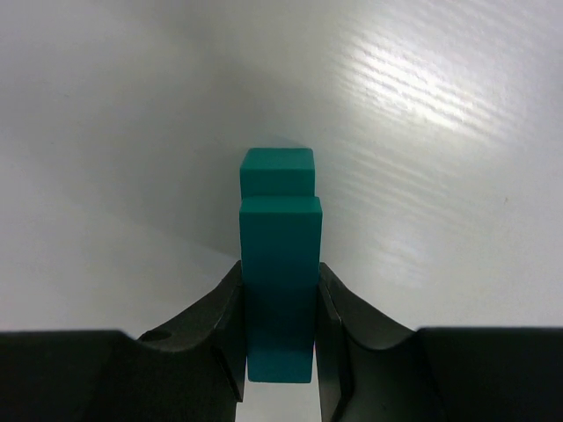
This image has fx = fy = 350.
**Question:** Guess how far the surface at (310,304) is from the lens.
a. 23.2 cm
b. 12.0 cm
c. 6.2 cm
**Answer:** b

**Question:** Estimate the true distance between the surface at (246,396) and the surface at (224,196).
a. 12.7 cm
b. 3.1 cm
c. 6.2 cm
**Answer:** a

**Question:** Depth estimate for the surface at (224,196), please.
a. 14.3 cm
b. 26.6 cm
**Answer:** a

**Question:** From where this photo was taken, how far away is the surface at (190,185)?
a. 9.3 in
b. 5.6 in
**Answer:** b

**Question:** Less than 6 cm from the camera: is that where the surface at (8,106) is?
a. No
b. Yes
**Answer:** a

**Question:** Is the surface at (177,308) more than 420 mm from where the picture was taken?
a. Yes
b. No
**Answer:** b

